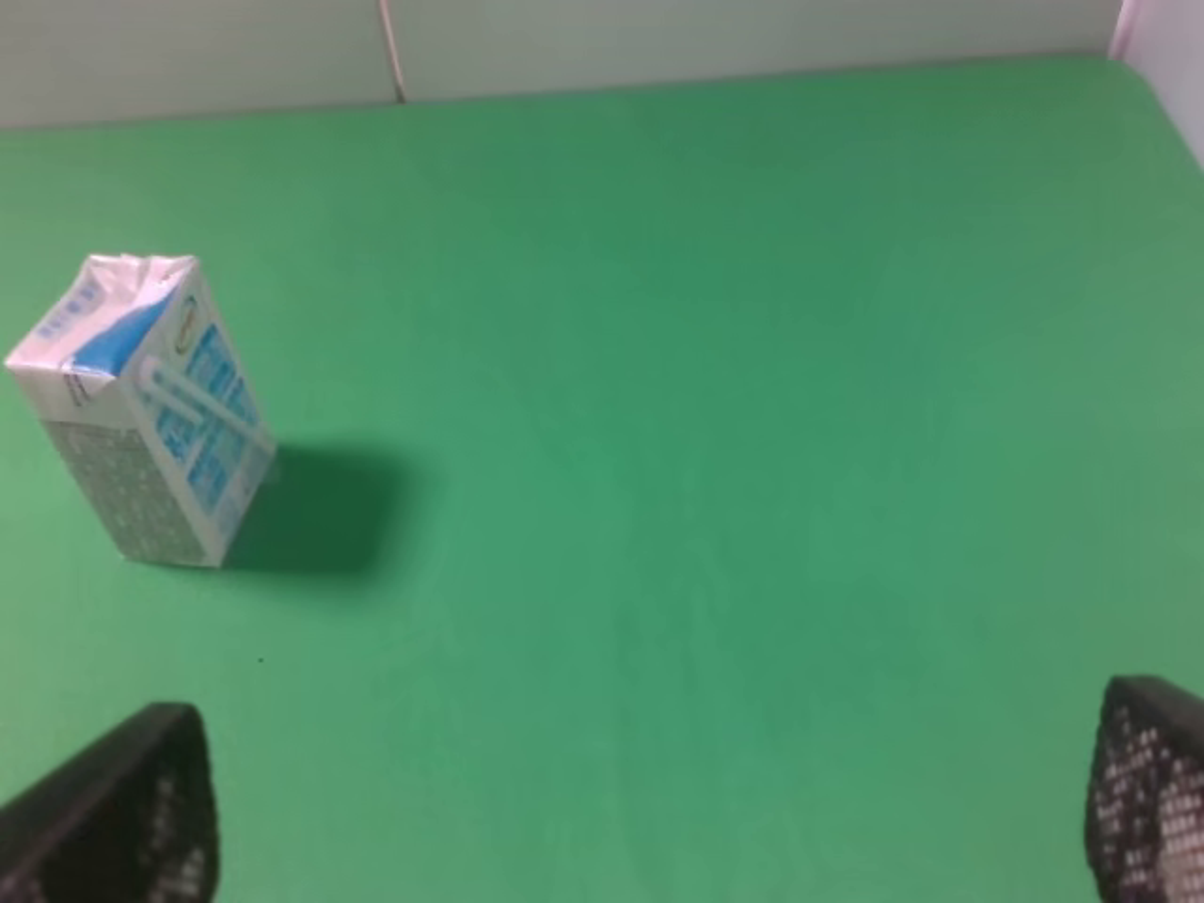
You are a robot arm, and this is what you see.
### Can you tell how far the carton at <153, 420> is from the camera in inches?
15.4

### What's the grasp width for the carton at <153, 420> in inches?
2.7

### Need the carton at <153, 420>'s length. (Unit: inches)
4.5

